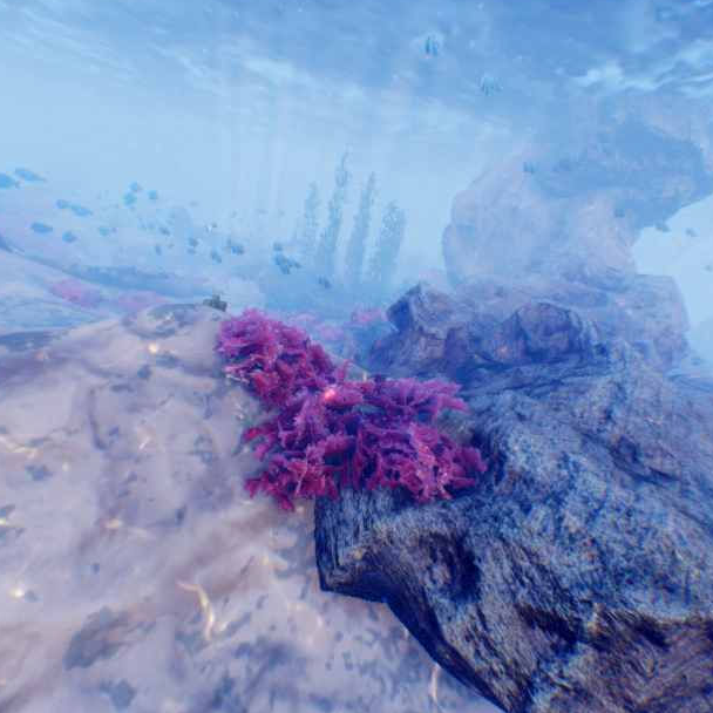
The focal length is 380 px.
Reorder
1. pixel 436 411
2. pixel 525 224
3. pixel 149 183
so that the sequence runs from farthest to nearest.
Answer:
pixel 149 183 → pixel 525 224 → pixel 436 411

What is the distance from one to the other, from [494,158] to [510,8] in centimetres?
2285

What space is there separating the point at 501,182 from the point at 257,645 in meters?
23.1

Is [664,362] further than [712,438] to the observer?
Yes

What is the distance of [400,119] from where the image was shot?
27.8m

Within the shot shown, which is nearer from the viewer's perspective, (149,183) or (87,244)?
(87,244)

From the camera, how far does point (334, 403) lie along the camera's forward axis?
200 inches

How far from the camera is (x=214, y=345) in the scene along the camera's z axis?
5.20 metres

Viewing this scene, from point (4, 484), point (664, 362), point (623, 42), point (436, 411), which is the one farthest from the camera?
point (623, 42)

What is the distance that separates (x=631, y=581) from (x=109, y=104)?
65845 millimetres

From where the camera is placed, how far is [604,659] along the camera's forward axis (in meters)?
3.03

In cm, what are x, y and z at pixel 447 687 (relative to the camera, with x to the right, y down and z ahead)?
(97, 354, 397)

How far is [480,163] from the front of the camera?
120 feet

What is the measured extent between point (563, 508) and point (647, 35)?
673 inches

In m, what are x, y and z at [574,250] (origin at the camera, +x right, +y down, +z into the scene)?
(10.06, -4.89, 17.20)

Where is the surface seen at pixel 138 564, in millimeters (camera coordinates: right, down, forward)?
(-2084, 2000, 3620)

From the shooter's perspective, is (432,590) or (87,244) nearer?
(432,590)

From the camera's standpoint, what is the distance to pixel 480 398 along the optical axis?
540 centimetres

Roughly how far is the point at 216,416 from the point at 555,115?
79.2 feet

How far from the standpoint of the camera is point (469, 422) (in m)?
4.83

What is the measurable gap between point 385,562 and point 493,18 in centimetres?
1776

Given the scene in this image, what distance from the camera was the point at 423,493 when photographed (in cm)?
405

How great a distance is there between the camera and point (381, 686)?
3.71 meters
